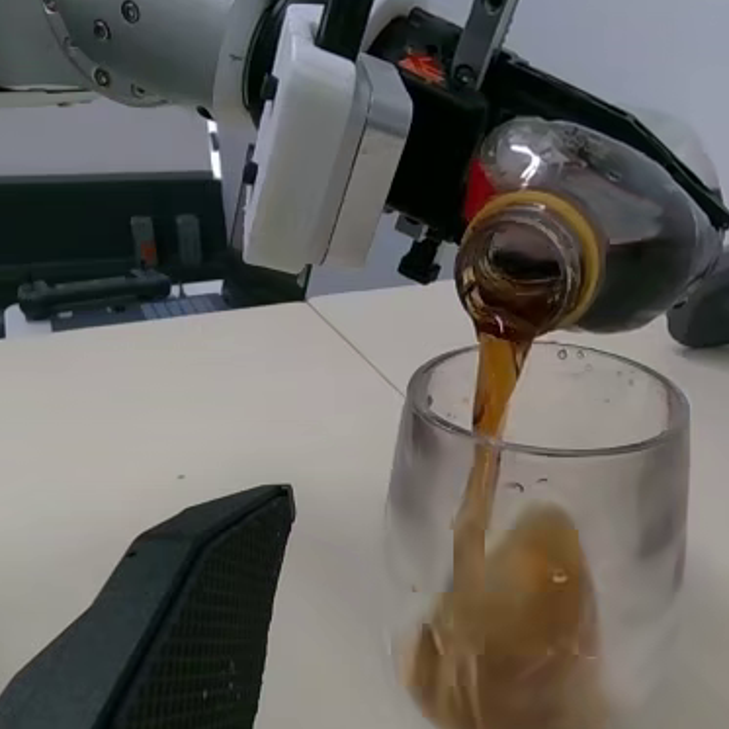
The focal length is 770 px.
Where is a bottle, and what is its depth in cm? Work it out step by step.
Position in the image: (587, 239)
Edges: (578, 327), (607, 137)
Span in the image = sqrt((607 - 578)**2 + (327 - 137)**2) = 192 px
Physical span ~ 4.3 cm
Distance = focal length * physical span / span in the image = 770 * 4.3 / 192 = 17.2 cm
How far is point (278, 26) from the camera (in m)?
0.201
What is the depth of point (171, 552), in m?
0.074
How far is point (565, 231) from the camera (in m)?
0.159
